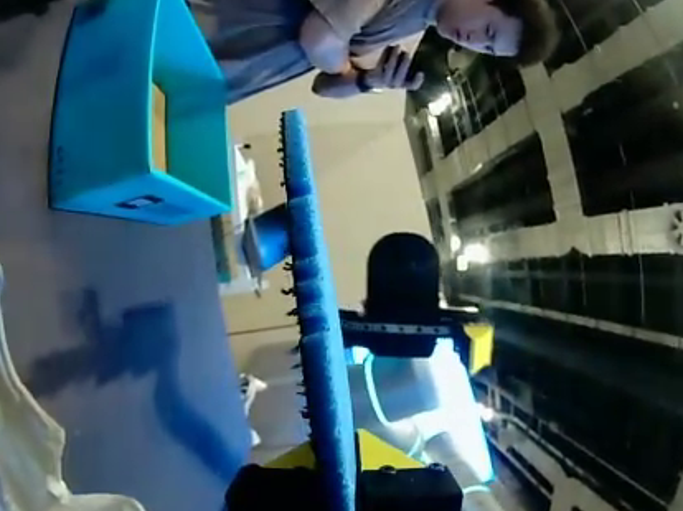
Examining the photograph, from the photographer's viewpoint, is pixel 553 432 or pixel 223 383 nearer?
pixel 223 383

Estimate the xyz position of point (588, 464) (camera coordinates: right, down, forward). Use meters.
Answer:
(3.359, 2.687, 3.188)

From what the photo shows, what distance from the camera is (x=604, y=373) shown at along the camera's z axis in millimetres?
3170

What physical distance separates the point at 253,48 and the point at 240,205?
1161mm

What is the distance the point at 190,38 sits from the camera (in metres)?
0.467

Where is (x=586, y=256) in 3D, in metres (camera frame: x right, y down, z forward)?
(2.914, -0.081, 3.434)

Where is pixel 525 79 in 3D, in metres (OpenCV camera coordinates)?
(2.341, -2.366, 3.679)

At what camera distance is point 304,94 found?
2322 millimetres

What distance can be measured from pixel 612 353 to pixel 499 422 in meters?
2.720

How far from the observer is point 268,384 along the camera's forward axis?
212.7 centimetres

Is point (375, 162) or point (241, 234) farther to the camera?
point (375, 162)

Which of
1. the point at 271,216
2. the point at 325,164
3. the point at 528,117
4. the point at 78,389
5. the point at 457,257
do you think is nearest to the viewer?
the point at 78,389

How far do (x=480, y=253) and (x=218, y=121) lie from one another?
5348mm

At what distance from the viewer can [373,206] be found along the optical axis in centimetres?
252.4

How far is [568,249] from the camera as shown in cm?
364.9

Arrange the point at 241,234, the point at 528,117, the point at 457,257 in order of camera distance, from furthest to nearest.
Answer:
the point at 457,257 → the point at 528,117 → the point at 241,234

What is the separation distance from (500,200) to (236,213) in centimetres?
423.8

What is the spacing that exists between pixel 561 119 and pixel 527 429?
454.3cm

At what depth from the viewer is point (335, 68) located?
0.736 meters

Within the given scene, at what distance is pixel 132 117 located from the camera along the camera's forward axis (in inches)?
11.28

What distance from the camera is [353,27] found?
0.590m

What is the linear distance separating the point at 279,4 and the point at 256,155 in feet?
6.812

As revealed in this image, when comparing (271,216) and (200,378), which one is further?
(271,216)
